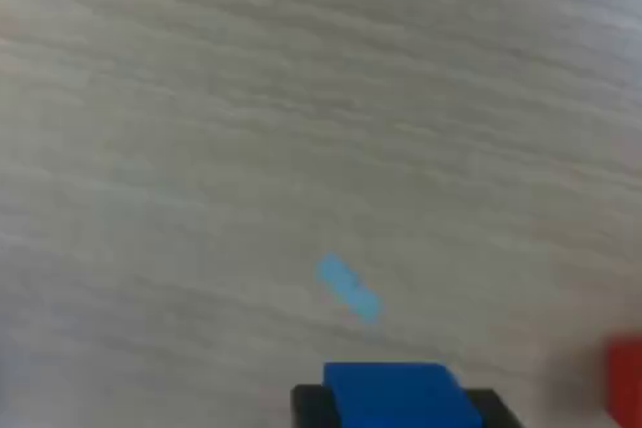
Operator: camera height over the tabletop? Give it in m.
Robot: 0.214 metres
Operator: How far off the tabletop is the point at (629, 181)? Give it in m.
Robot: 0.000 metres
